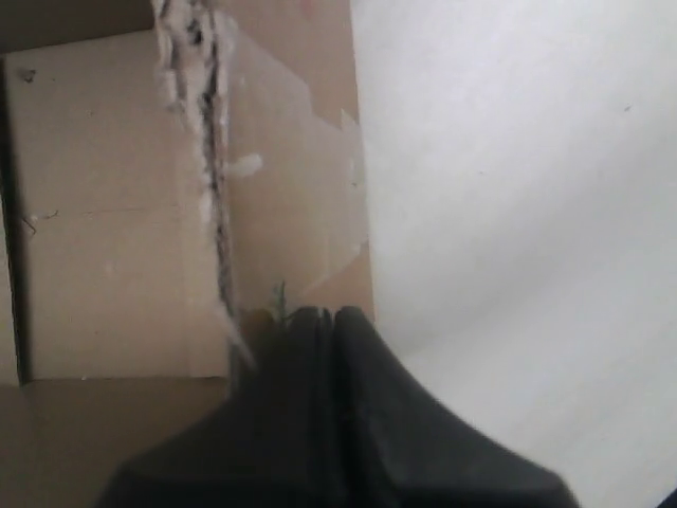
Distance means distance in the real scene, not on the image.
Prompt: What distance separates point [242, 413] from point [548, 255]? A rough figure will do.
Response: The distance is about 22 cm.

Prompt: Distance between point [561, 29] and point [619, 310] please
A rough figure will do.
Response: I get 14 cm.

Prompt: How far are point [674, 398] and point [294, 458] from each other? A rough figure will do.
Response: Close to 26 cm.

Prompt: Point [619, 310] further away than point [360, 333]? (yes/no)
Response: yes

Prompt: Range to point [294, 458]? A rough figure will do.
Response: I'd say 6 cm.

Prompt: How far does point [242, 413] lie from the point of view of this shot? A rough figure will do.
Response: Maybe 7 cm.

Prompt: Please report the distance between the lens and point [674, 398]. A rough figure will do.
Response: 25 cm, roughly.

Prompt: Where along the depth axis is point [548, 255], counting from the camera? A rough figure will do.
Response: I'd say 26 cm.

